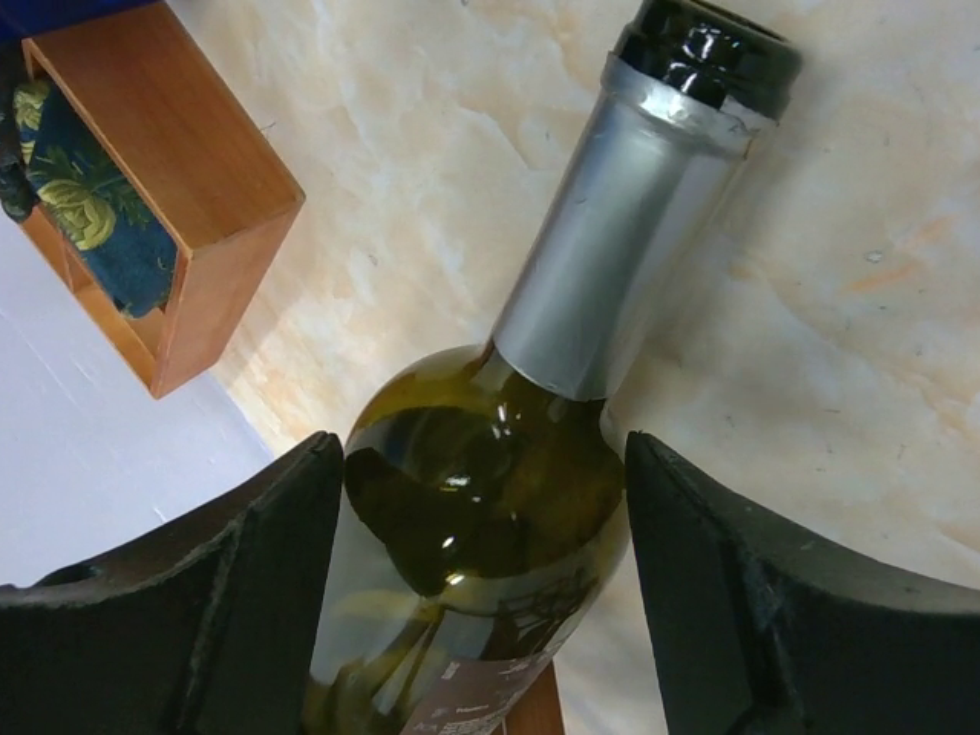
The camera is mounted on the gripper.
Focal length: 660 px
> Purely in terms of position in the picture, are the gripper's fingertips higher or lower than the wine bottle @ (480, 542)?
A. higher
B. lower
A. higher
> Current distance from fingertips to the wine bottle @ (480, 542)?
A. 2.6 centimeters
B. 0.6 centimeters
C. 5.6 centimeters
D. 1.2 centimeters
A. 2.6 centimeters
